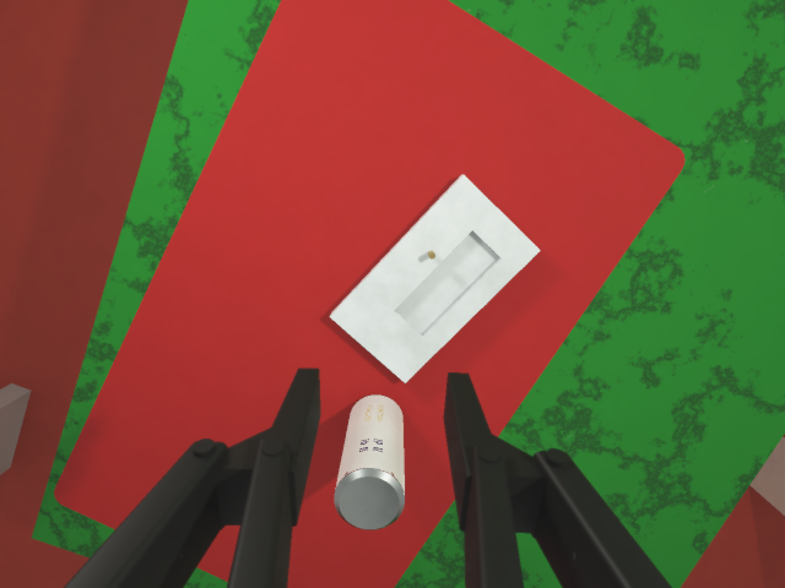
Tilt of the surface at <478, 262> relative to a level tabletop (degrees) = 0
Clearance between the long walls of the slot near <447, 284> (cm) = 3.7
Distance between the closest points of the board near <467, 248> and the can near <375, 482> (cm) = 2.5
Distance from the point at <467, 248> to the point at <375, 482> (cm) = 21.4
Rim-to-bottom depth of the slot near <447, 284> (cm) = 0.7
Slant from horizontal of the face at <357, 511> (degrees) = 0
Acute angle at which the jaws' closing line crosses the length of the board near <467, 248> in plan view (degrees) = 49
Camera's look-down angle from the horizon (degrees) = 76
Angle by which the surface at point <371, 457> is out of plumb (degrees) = 0
